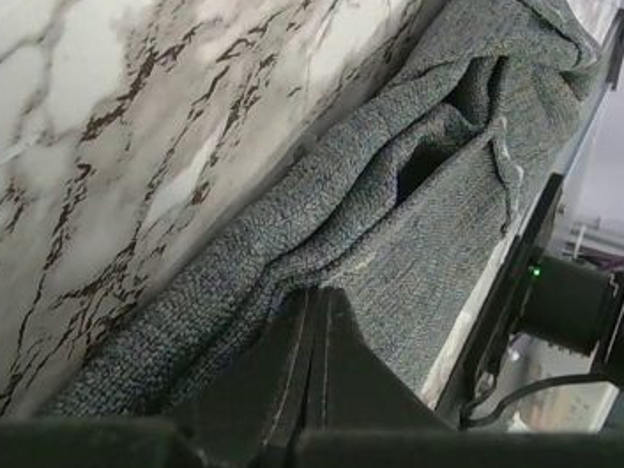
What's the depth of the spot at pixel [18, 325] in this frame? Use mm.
Roughly 90 mm from the viewpoint.
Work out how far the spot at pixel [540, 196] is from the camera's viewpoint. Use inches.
Maybe 20.7 in.
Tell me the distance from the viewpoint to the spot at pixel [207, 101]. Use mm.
Somewhere near 109 mm.
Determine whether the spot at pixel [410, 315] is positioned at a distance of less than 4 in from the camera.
no
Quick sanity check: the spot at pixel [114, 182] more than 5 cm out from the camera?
yes
